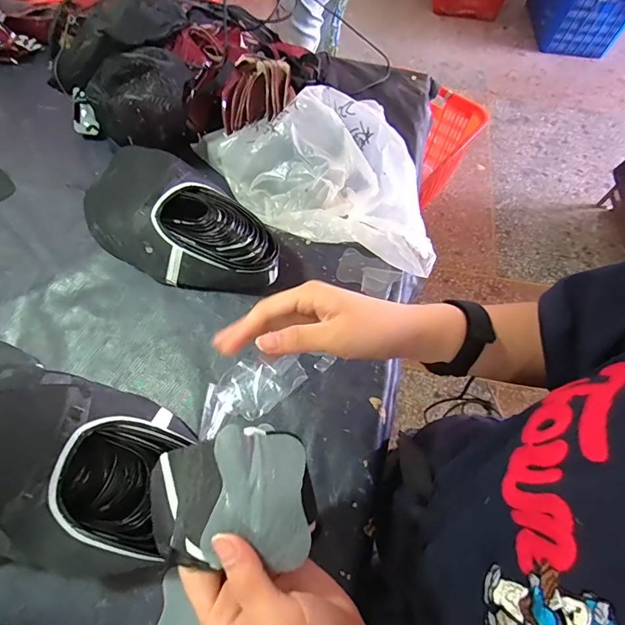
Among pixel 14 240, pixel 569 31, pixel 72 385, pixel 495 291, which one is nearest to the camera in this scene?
pixel 72 385

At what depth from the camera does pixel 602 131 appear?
1952 mm

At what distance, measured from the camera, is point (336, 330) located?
274 mm

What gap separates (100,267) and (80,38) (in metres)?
0.397

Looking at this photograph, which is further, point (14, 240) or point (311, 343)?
point (14, 240)

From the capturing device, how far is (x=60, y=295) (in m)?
0.581

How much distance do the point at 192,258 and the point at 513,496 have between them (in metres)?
0.463

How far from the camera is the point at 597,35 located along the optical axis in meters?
2.085

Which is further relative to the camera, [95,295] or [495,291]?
[495,291]

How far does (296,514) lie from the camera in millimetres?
223

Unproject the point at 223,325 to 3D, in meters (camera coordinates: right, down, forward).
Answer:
(-0.126, 0.018, 0.567)

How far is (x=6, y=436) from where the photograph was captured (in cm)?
36.5

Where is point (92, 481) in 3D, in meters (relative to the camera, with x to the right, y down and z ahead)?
(-0.230, 0.177, 0.419)

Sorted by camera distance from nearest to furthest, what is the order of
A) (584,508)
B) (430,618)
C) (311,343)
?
(584,508) → (311,343) → (430,618)

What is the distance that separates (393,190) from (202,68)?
15.06 inches

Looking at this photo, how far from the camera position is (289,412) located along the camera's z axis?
0.513 meters

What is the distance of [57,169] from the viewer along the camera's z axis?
75.1 cm

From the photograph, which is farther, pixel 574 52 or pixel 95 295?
pixel 574 52

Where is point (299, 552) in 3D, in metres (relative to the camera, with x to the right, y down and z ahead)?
(-0.007, 0.132, 0.220)

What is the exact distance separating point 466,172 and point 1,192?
69.19 inches

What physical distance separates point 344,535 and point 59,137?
2.847 ft

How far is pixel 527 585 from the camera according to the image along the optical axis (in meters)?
0.222

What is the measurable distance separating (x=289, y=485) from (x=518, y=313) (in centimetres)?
24.9
